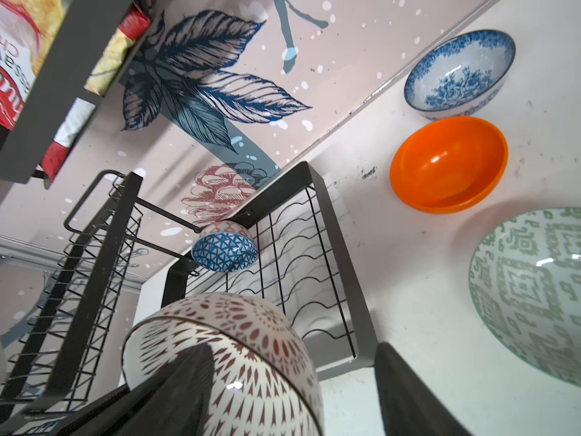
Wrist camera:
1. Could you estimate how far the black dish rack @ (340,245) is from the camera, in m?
0.309 metres
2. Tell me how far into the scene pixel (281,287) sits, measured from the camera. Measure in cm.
39.0 centimetres
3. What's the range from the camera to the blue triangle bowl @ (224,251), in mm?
468 millimetres
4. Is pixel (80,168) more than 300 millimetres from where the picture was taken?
yep
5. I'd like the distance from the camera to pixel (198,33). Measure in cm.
39.8 centimetres
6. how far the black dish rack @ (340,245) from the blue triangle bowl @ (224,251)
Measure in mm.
247 millimetres
